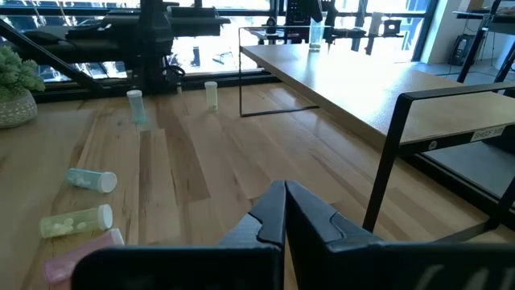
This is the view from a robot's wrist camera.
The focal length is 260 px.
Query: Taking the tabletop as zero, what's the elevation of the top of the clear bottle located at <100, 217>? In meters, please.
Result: 0.020 m
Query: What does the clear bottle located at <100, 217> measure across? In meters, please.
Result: 0.022 m
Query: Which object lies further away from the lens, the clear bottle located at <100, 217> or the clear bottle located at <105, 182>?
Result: the clear bottle located at <105, 182>
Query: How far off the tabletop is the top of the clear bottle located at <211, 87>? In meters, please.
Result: 0.052 m
